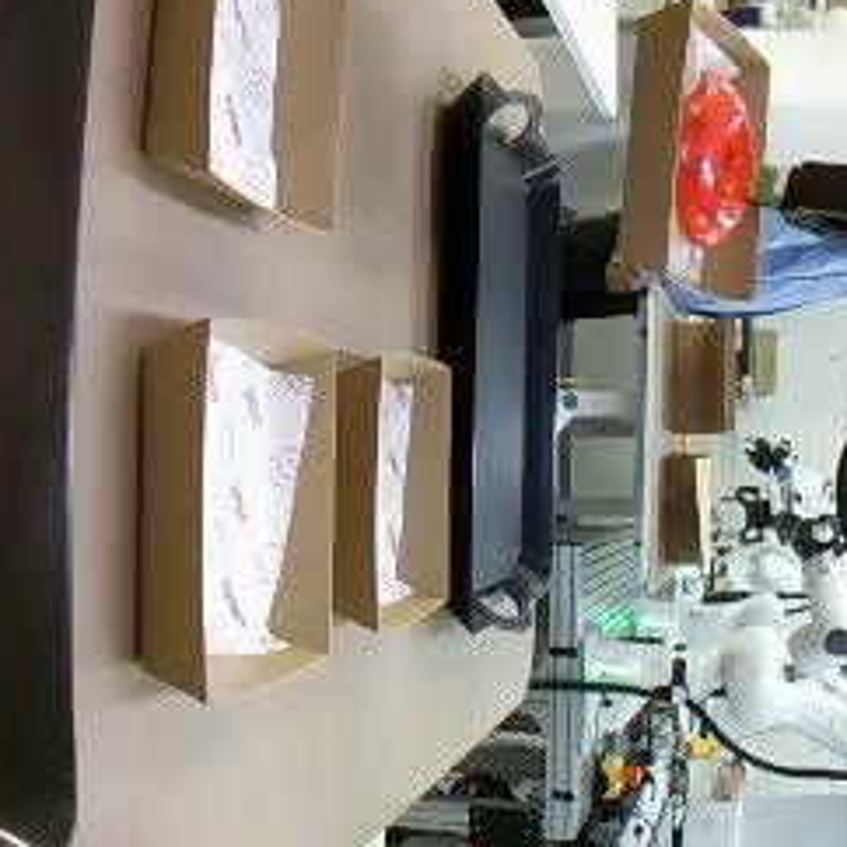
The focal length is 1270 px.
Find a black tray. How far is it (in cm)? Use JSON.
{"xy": [502, 176], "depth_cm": 92.8}
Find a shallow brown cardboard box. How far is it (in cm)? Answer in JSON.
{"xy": [425, 551], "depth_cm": 77.7}
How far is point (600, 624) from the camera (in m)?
2.82
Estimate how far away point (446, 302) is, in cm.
84.1
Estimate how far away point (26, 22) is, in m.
0.34
